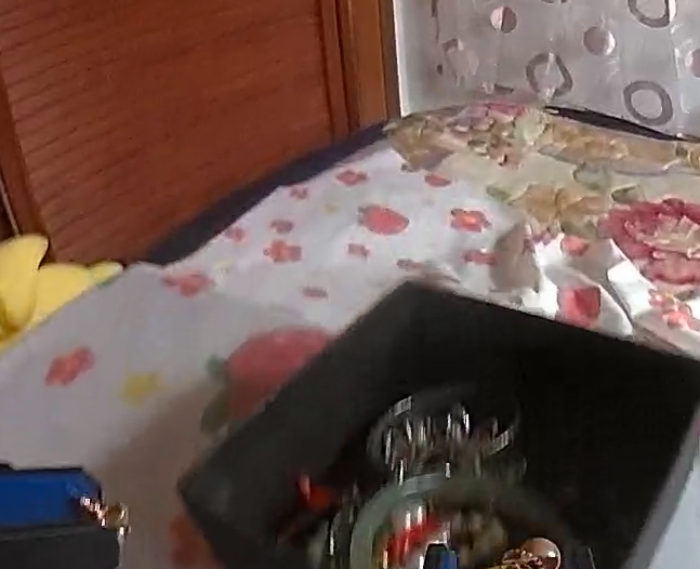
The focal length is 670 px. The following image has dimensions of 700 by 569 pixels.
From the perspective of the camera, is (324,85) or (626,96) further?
(626,96)

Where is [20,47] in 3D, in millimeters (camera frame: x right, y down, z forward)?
(-464, -335, 794)

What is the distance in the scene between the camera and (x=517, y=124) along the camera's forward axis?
1.310m

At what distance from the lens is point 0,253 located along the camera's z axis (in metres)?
0.620

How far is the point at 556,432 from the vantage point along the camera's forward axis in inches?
9.23

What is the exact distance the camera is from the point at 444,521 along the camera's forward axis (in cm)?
20.2

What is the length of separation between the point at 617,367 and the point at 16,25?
0.887m

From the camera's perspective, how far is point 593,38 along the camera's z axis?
1862mm

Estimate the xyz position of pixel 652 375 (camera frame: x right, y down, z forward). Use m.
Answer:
(0.100, 0.029, 0.204)

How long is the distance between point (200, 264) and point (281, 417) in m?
0.625

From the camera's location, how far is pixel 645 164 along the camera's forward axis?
1.152m

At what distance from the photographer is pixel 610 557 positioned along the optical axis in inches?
7.36

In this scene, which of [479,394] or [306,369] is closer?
[306,369]

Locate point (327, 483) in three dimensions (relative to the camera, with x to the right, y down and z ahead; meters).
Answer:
(-0.010, 0.073, 0.243)

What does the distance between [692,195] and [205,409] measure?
100.5cm

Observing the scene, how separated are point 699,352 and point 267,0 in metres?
0.935

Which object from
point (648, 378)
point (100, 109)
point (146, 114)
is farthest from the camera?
point (146, 114)

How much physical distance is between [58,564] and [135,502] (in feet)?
0.457

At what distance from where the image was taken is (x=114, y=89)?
940mm

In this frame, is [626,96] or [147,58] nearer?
[147,58]

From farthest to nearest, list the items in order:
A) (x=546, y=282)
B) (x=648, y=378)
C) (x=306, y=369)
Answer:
(x=546, y=282) > (x=306, y=369) > (x=648, y=378)

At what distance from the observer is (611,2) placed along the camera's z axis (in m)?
1.768

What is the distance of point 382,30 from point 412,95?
271mm
